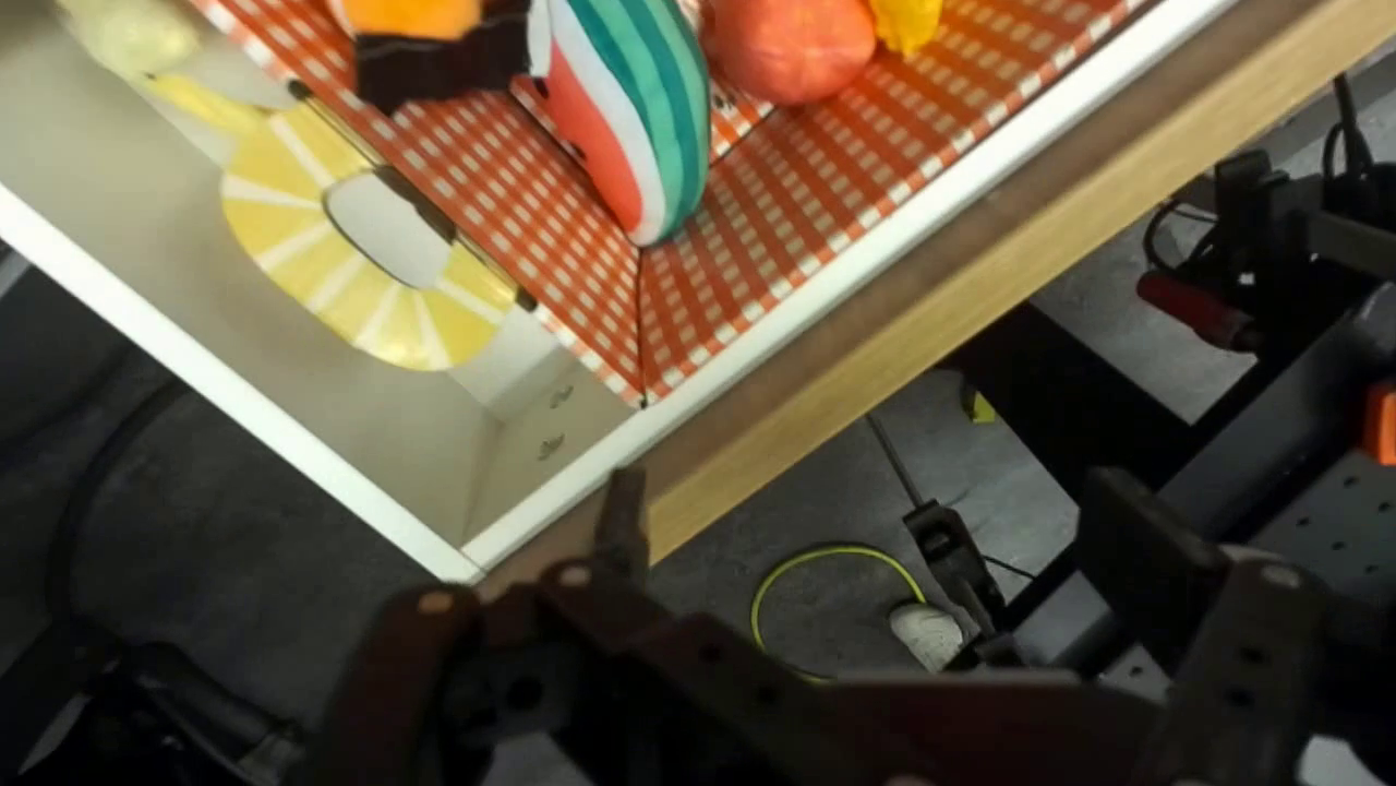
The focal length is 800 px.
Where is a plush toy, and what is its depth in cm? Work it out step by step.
Position in the image: (792, 45)
Opposite edges: (713, 52), (873, 52)
Span in the image = 873 - 713 = 160 px
True span ≈ 5.0 cm
Depth = focal length * true span / span in the image = 800 * 5.0 / 160 = 25.0 cm
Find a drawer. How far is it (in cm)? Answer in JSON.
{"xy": [458, 454], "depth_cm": 30.4}
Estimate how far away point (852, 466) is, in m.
1.24
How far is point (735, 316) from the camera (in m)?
0.24
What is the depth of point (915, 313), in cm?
21.5
